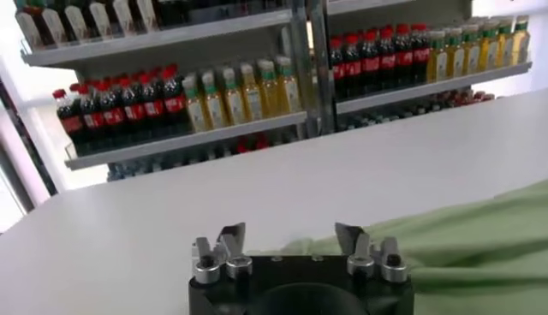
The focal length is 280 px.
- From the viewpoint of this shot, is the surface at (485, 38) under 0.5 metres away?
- nope
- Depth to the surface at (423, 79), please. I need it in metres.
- Somewhere near 1.164 metres.
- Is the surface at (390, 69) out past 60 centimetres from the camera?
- yep
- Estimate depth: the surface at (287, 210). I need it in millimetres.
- About 354 millimetres.
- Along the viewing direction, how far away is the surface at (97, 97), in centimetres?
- Roughly 98.8 centimetres.
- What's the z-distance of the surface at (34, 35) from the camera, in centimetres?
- Roughly 91.5 centimetres from the viewpoint.
